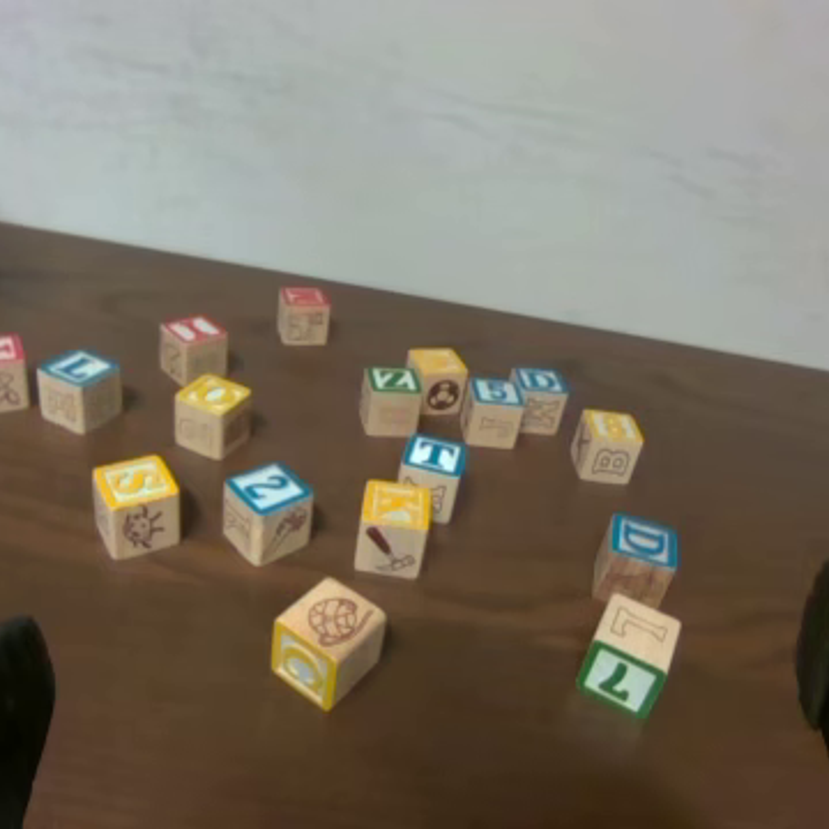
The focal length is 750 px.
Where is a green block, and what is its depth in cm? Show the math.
Position in the image: (620, 680)
Opposite edges: (585, 664), (656, 697)
Apparent size = sqrt((656 - 585)^2 + (697 - 664)^2) = 78 px
Actual size ≈ 2.9 cm
Distance from the camera = focal length * actual size / apparent size = 750 * 2.9 / 78 = 27.9 cm
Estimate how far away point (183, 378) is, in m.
0.443
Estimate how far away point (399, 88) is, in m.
0.541
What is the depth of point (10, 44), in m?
0.540
